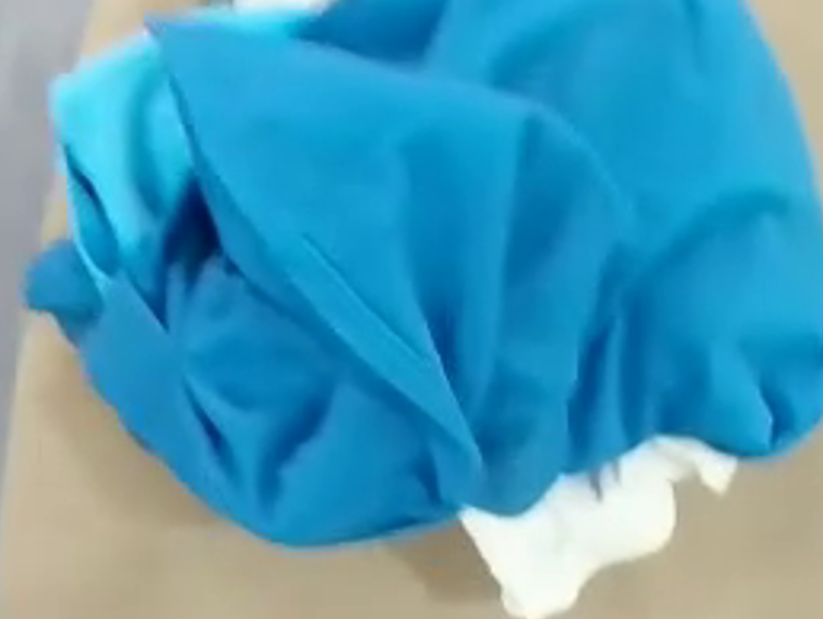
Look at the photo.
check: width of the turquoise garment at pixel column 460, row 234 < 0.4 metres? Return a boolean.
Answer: true
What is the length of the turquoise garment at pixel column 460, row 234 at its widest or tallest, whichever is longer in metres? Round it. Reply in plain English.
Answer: Estimated 0.29 metres.
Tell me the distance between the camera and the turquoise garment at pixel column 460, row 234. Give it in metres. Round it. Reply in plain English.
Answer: Roughly 0.32 metres from the viewpoint.
